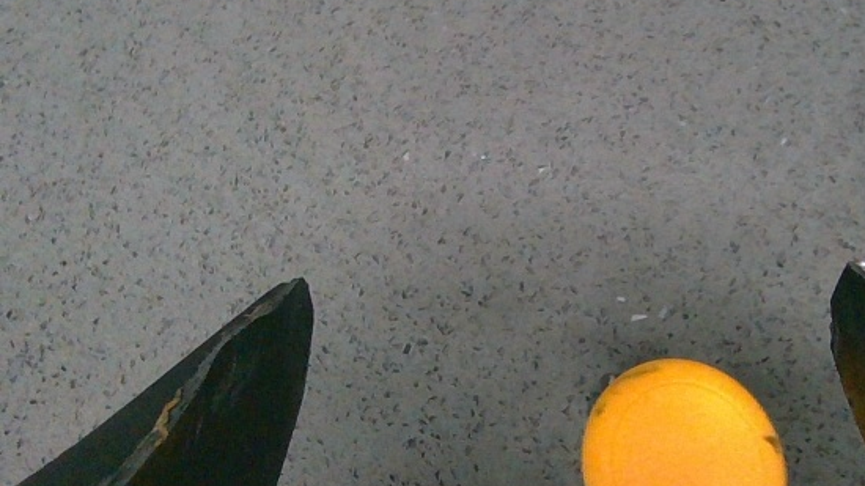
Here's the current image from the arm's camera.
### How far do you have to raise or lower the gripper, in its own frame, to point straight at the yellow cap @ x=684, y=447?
Moving 38 millimeters down aligns it.

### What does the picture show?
A round orange-yellow object sits on a grey speckled surface, with dark gripper fingers at the lower left and right edges.

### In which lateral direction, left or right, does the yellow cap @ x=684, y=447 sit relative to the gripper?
The yellow cap @ x=684, y=447? right.

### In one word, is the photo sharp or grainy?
Grainy

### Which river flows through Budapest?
The Danube flows through Budapest.

